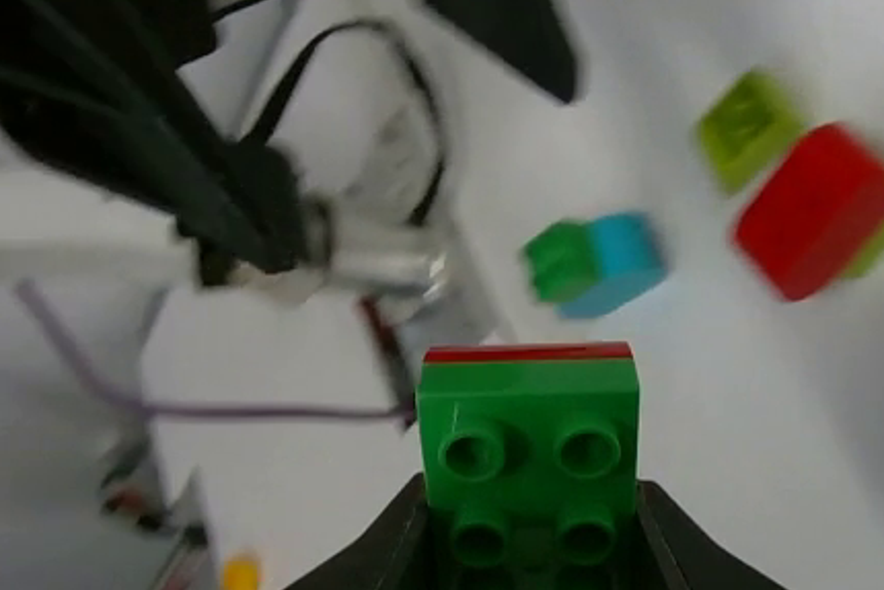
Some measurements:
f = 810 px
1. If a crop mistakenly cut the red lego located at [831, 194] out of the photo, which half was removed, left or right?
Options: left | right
right
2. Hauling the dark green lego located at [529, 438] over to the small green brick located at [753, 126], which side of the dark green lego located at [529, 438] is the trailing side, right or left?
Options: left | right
left
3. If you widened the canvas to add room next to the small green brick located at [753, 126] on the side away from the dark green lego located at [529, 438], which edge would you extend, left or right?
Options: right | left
right
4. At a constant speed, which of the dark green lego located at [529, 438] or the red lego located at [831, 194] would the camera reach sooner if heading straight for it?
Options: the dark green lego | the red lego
the dark green lego
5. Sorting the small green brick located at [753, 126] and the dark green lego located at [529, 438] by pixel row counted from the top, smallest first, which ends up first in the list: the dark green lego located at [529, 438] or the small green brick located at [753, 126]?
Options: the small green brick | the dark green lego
the small green brick
